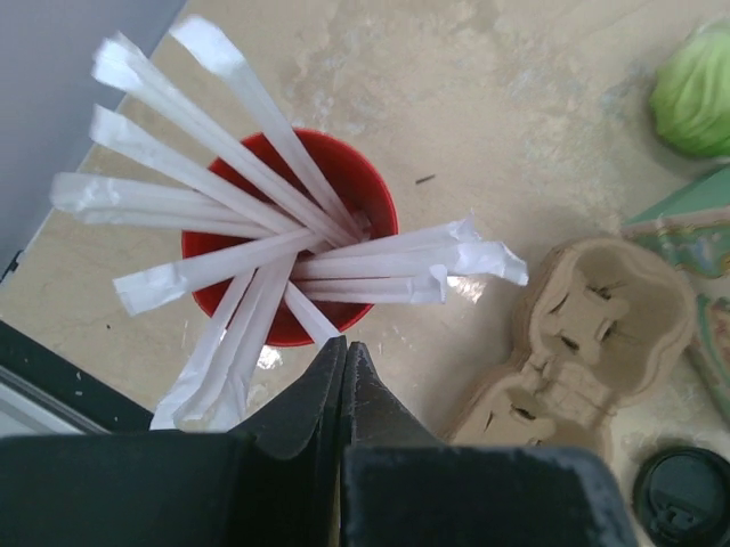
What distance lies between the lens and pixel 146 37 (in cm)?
37.3

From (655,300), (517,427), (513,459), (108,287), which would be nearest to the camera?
(513,459)

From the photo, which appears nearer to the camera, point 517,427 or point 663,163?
point 517,427

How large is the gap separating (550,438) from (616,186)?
21.5 cm

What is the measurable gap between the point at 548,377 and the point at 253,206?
0.22 metres

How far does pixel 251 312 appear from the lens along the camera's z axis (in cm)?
20.9

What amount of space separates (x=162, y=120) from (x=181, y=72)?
0.142ft

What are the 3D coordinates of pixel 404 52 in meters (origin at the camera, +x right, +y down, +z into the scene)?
(0.027, -0.188, 0.370)

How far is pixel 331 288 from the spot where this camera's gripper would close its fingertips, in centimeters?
7.7

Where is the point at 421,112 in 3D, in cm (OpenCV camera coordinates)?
(4.1, -13.7, 36.9)

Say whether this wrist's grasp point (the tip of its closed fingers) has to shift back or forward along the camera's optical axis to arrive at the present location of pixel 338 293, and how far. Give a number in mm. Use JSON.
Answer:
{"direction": "forward", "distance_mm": 68}

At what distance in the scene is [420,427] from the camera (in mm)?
80

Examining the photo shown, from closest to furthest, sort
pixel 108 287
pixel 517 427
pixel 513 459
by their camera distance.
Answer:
pixel 513 459
pixel 517 427
pixel 108 287

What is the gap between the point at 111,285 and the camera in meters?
0.36

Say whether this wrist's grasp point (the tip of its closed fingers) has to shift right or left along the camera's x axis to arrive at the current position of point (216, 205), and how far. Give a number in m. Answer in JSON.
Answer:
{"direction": "left", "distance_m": 0.067}

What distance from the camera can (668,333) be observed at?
301 millimetres

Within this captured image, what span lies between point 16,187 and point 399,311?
1.061ft

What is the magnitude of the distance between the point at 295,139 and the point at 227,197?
44 millimetres

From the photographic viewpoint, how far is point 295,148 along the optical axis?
0.21 meters

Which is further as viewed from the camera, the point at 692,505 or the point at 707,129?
the point at 692,505

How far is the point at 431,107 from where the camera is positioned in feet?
1.21

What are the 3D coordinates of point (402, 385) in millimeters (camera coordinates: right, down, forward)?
(24, 89, 366)

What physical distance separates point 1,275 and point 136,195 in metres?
0.29

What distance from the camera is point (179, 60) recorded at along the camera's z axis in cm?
36.5

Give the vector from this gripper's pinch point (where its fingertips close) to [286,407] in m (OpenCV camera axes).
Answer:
(-0.009, 0.002, -0.060)

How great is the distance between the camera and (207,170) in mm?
206

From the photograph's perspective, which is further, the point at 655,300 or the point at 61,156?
the point at 61,156
